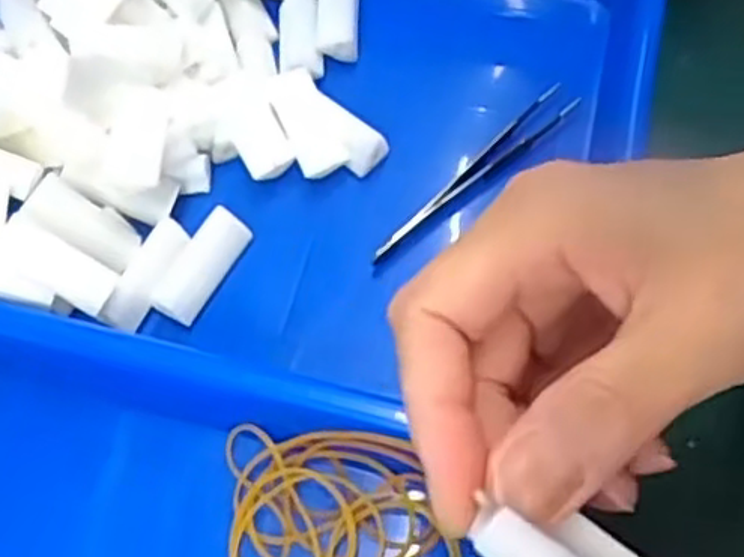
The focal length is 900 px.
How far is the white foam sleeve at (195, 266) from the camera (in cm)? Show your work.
Opposite edges: (237, 217), (165, 317)
Physical size parallel to the image plane: about 4.9 cm
Size in the image = sqrt((237 - 165)^2 + (317 - 217)^2) = 123 px
Distance = focal length * physical size / size in the image = 900 * 4.9 / 123 = 35.9 cm
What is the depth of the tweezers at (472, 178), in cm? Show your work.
Opposite edges: (373, 264), (567, 97)
Physical size parallel to the image plane: about 10.6 cm
Size in the image = sqrt((567 - 373)^2 + (264 - 97)^2) = 256 px
Distance = focal length * physical size / size in the image = 900 * 10.6 / 256 = 37.3 cm
